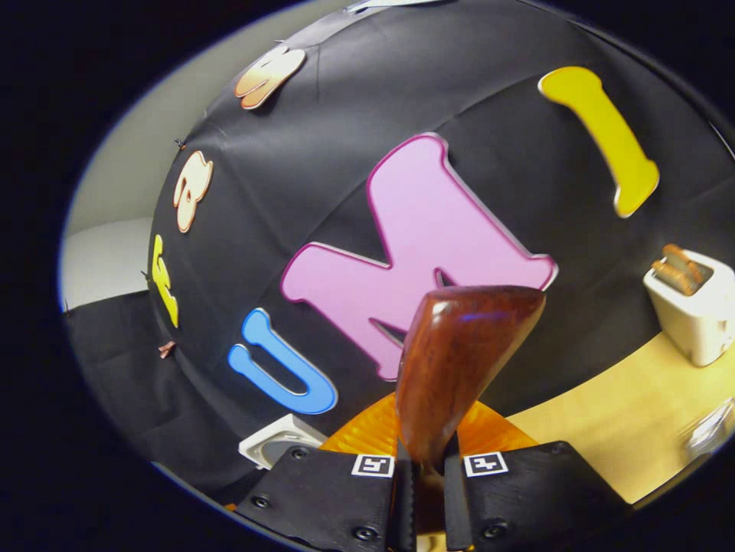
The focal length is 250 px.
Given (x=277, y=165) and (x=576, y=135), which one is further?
(x=277, y=165)

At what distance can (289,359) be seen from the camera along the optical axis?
45.7 cm

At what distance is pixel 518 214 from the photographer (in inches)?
10.31

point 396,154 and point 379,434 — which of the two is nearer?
point 379,434

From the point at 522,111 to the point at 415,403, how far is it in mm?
383

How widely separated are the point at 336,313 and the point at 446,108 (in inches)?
14.86

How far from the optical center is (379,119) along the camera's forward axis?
28.3cm

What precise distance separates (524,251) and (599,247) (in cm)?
14.4

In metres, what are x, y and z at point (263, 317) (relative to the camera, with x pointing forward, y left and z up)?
(0.443, 0.205, -0.086)

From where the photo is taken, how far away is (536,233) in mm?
262

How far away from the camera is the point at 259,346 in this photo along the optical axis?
1.564ft

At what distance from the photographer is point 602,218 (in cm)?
22.5

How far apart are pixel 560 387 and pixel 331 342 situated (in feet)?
1.558

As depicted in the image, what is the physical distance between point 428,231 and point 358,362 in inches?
10.75

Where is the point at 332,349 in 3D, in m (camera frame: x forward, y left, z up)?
(0.412, 0.065, -0.145)

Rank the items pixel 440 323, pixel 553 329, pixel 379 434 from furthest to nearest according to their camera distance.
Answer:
pixel 553 329, pixel 379 434, pixel 440 323

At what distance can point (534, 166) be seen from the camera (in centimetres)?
23.6

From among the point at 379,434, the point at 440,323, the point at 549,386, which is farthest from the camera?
the point at 549,386

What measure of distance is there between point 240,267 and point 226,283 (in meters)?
0.075

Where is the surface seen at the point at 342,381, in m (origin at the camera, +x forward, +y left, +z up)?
(0.435, 0.056, -0.228)

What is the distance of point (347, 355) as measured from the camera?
15.96 inches

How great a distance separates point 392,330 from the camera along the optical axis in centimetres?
35.5

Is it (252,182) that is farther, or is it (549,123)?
(252,182)
